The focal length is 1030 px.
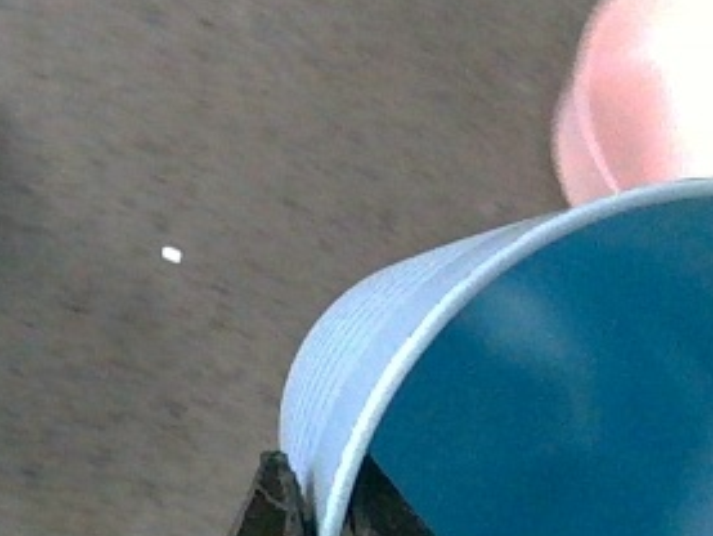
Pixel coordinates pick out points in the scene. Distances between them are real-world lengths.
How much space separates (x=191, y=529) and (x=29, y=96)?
14.7 centimetres

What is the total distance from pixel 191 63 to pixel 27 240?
0.084 meters

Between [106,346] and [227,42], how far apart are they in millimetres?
114

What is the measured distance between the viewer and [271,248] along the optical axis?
0.333 meters

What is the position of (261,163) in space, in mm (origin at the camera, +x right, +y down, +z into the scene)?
(-32, -35, 340)

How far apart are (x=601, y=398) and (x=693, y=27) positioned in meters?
0.248

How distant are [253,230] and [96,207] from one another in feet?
0.168

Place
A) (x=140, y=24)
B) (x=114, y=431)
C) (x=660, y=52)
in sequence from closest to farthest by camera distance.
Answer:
(x=114, y=431) → (x=140, y=24) → (x=660, y=52)

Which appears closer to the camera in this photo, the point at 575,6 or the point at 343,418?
the point at 343,418

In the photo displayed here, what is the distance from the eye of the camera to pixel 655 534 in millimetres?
157

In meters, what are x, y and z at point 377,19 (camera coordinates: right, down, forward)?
(0.007, -0.089, 0.369)

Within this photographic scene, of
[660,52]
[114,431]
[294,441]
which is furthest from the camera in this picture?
[660,52]

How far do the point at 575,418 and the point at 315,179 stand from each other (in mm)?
188

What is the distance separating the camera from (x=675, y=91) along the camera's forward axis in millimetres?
387

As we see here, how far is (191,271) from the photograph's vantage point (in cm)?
32.3

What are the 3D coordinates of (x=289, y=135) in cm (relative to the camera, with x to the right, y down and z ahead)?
(-2.3, -4.5, 34.6)

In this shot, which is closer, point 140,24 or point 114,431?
point 114,431

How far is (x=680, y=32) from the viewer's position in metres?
0.377

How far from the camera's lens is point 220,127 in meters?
0.340

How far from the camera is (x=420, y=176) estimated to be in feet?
1.165

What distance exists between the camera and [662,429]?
0.158 meters

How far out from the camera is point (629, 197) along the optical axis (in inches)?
3.61
